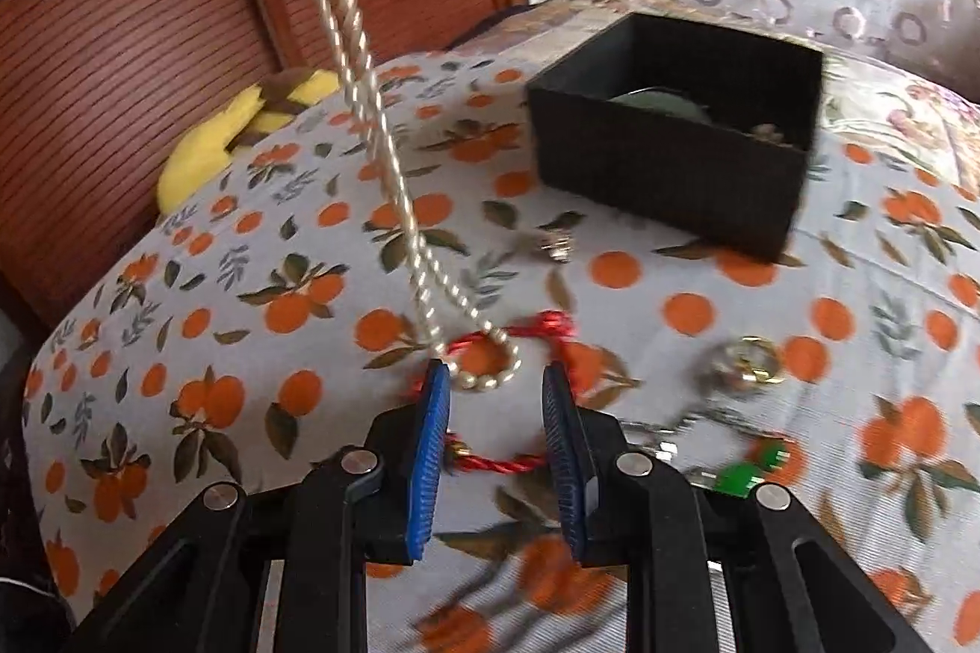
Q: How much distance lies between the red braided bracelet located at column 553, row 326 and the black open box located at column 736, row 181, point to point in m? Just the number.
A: 0.090
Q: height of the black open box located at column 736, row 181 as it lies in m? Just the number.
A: 0.057
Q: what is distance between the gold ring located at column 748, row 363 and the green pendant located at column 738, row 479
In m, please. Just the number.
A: 0.043
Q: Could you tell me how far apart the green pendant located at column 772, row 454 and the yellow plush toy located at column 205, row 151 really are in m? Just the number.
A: 0.593
